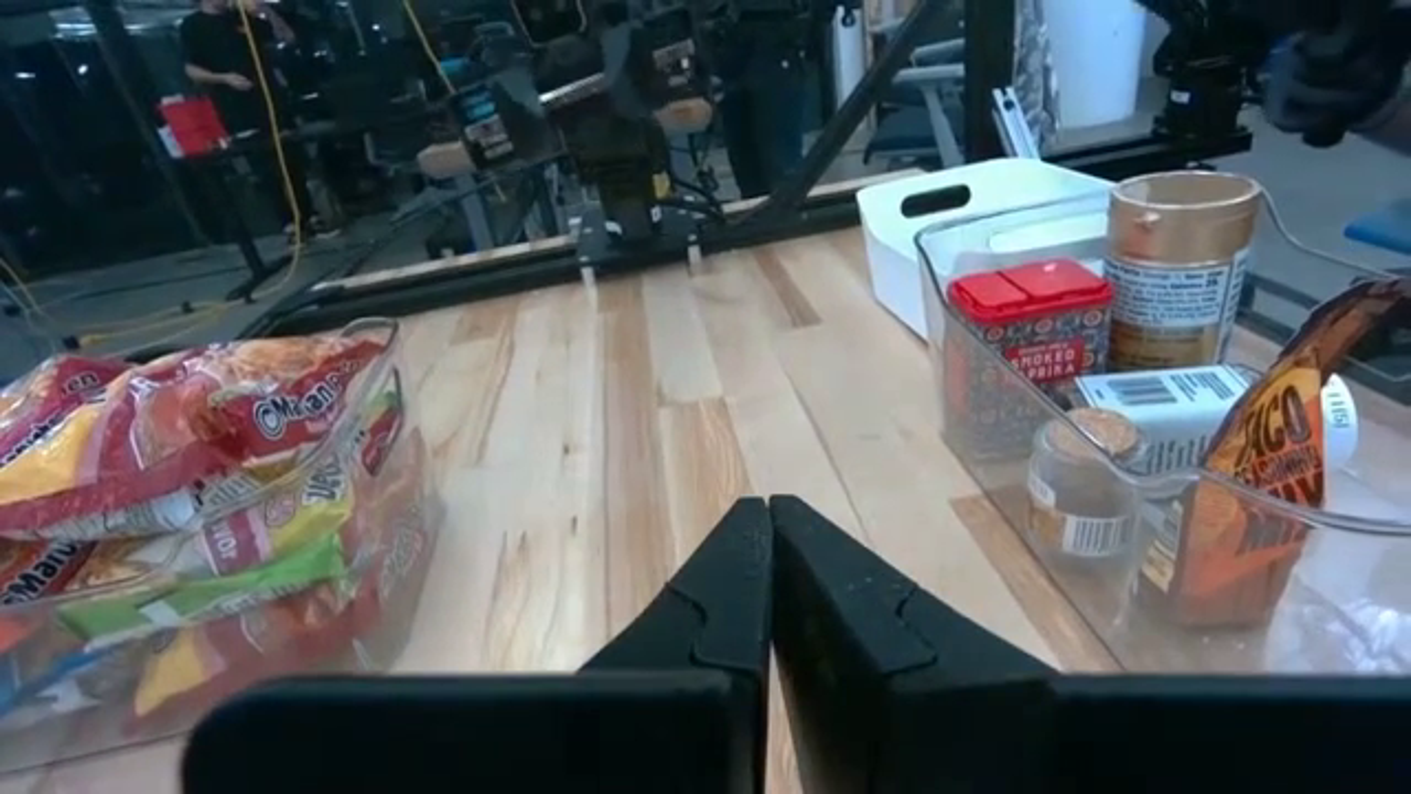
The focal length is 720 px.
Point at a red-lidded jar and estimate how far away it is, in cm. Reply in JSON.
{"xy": [1037, 307], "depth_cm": 31.6}
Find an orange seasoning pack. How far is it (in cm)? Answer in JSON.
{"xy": [1218, 565], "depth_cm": 21.0}
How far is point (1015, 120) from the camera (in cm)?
66.7
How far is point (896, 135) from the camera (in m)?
2.534
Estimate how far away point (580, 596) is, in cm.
32.3
